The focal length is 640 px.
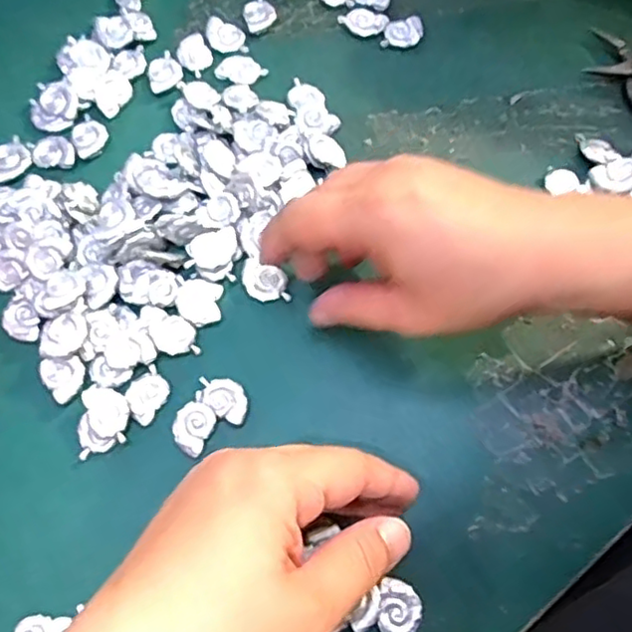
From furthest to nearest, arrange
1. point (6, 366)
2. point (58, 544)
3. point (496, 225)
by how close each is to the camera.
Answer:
point (6, 366) → point (58, 544) → point (496, 225)

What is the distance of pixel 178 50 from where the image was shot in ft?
1.230

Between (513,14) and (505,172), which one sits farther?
(513,14)

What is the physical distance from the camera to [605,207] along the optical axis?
0.249 metres

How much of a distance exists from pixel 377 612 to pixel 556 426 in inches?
4.72

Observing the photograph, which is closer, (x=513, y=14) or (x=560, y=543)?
(x=560, y=543)

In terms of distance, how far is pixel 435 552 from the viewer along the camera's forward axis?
281 millimetres

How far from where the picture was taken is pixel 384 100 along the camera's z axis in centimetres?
36.8

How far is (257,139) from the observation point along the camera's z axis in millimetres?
343

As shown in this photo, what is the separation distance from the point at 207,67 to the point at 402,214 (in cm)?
19.5

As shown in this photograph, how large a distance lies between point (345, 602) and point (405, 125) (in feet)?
0.847

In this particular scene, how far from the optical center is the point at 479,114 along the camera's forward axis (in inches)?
14.44

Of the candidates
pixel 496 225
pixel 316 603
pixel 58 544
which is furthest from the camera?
pixel 58 544

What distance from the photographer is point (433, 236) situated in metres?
0.239

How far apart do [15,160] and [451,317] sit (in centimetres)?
24.8

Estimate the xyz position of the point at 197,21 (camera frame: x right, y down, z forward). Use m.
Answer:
(-0.070, -0.174, 0.385)

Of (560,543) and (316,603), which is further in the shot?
(560,543)

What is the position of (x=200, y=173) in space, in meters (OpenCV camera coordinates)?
(-0.060, -0.074, 0.336)

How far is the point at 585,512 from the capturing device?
11.36 inches

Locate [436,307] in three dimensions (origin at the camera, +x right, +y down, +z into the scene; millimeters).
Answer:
(47, -3, 250)

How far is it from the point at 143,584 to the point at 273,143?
232 millimetres

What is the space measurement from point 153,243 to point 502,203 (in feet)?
0.561

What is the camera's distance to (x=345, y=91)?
0.370 metres
